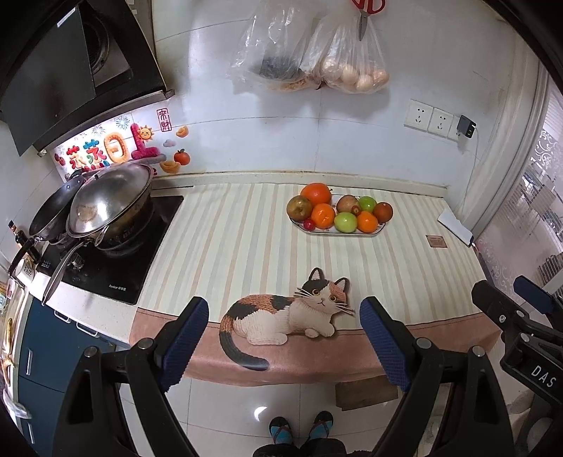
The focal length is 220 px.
> Which vertical rule-of-thirds line is the lidded wok nearer to: left or right?
left
> If the image is turned a quarter turn clockwise, does the lidded wok end up lower or higher than the dark red fruit located at (383, 211)?
higher
> Were the photo printed and hung upside down on a wall, which of the large orange located at (315, 193) or the printed cat would be seen nearer the ceiling?
the printed cat
> Turning the image 90 degrees counterclockwise, in which half would the dark red fruit located at (383, 211) land, bottom or top?
top
